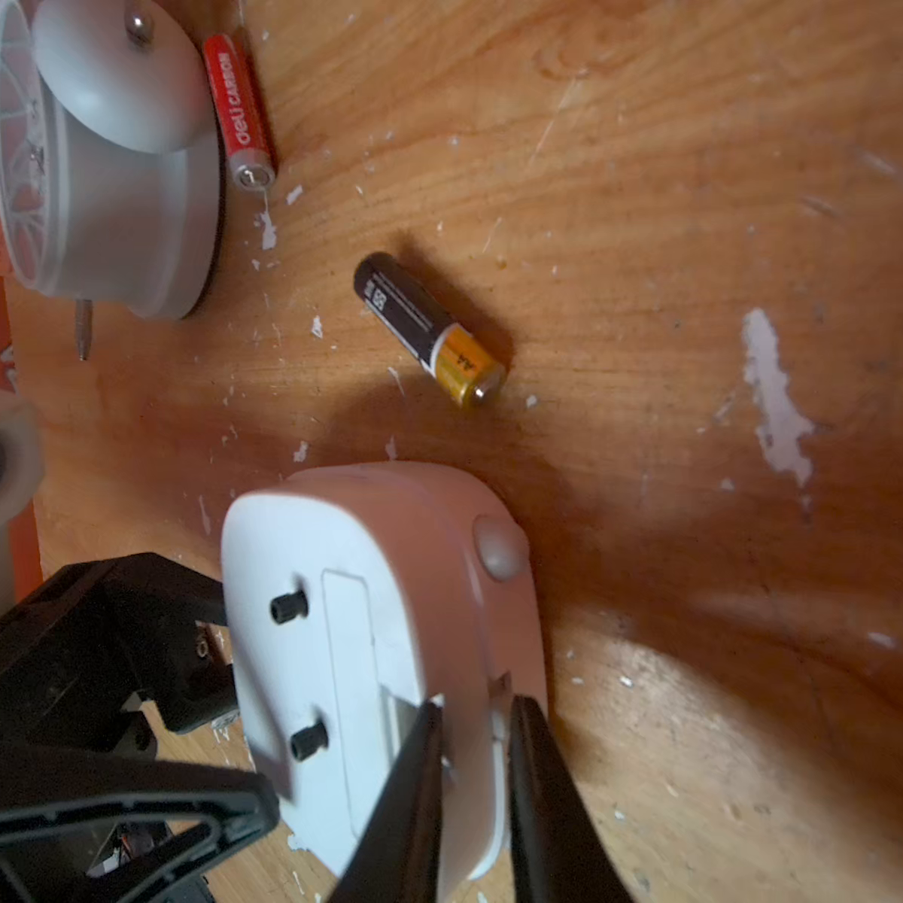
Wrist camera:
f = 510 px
Query: If the photo is rotated 90 degrees clockwise, which ends up farther left: the red battery located at <241, 123> or the black-and-gold AA battery located at <436, 340>? Return JSON.
Result: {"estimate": "the black-and-gold AA battery"}
Query: Which edge should a side-to-side scan start from, left or right, if the red battery located at <241, 123> is meant to come ahead of the black-and-gold AA battery located at <436, 340>? Return JSON.
Result: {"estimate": "left"}
Query: If the red battery located at <241, 123> tows the black-and-gold AA battery located at <436, 340> behind it, which way is the pair heading in the image, right or left? Return JSON.
Result: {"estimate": "left"}
